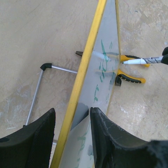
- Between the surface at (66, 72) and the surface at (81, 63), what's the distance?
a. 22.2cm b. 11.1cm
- a.
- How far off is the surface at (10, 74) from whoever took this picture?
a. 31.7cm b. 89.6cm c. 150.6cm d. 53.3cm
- a.
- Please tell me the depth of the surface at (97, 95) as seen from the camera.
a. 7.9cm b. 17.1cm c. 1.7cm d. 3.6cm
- b.
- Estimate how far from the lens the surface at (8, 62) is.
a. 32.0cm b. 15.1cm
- a.
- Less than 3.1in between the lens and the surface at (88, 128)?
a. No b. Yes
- a.
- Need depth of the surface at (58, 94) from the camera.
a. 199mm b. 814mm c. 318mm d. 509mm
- c.
